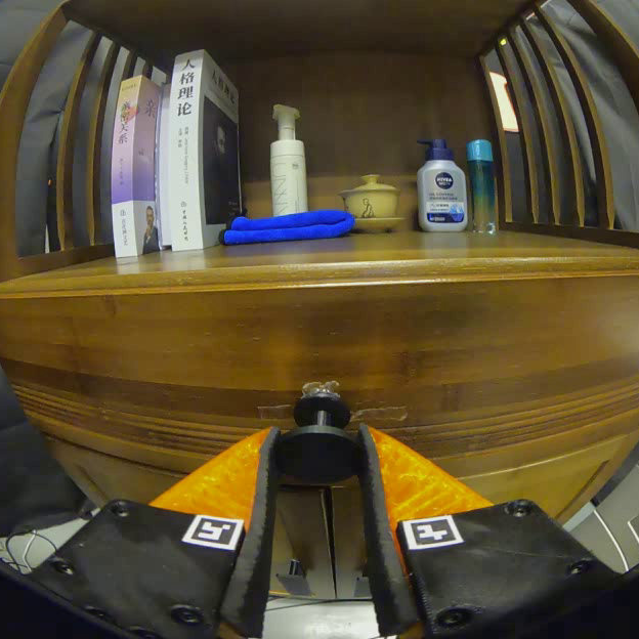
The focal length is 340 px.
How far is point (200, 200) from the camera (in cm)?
29.8
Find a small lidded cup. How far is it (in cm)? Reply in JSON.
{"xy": [369, 199], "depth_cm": 38.3}
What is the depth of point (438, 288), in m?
0.149
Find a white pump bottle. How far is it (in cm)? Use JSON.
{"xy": [289, 164], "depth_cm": 36.7}
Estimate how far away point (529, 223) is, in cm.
38.2
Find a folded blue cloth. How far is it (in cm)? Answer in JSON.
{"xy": [291, 226], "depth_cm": 33.6}
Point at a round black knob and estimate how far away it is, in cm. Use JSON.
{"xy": [321, 438], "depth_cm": 12.6}
